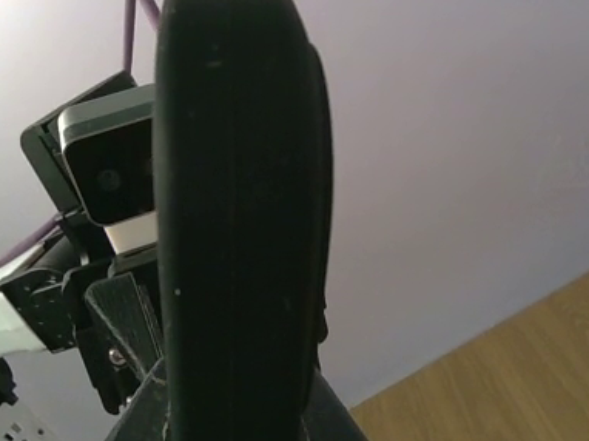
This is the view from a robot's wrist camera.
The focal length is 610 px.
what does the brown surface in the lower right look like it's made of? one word wood
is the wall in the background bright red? no, the wall is a pale greyish white.
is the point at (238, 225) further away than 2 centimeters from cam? yes
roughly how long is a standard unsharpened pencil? about 19 cm
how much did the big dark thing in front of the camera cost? can't tell from a photo
